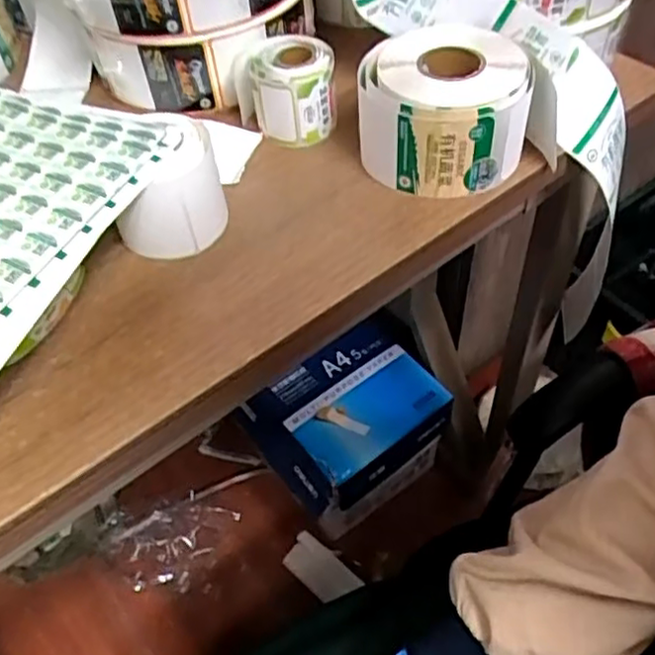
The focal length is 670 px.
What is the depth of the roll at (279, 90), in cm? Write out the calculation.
Edges: (286, 35), (287, 145)
Actual size ≈ 8.4 cm
Size in the image = √((287 - 286)² + (145 - 35)²) = 110 px
Depth = focal length · actual size / size in the image = 670 · 8.4 / 110 = 51.2 cm
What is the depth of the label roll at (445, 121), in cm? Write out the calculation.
Edges: (357, 103), (531, 103)
Actual size ≈ 12.1 cm
Size in the image = 531 - 357 = 174 px
Depth = focal length · actual size / size in the image = 670 · 12.1 / 174 = 46.6 cm
